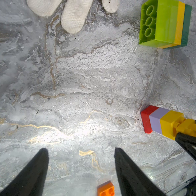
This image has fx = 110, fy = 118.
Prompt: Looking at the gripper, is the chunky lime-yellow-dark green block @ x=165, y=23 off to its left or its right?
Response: Looks like right.

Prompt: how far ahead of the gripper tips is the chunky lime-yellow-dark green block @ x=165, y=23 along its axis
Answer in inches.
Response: Close to 6 inches.

